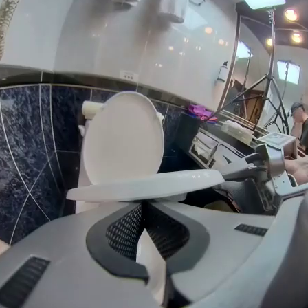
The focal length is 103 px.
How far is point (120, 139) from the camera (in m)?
0.422
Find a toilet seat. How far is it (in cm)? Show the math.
Pixel: (130, 187)
Endpoints: (143, 177), (147, 199)
Apparent size = sqrt((147 - 143)^2 + (199 - 177)^2) = 22 px
Physical size: about 1.9 cm
Depth = focal length * physical size / apparent size = 103 * 1.9 / 22 = 8.9 cm
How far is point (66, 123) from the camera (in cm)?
51.4
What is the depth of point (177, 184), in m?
0.084
